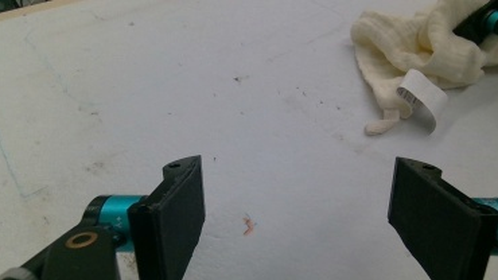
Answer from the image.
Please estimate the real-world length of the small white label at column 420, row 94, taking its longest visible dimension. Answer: around 3.8 centimetres
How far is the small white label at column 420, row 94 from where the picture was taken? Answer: Somewhere near 21.5 centimetres.
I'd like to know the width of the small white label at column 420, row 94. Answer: Maybe 2.4 centimetres.
